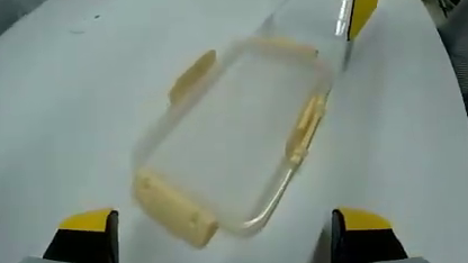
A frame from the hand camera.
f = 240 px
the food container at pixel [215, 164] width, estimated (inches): 4
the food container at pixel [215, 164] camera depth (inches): 7
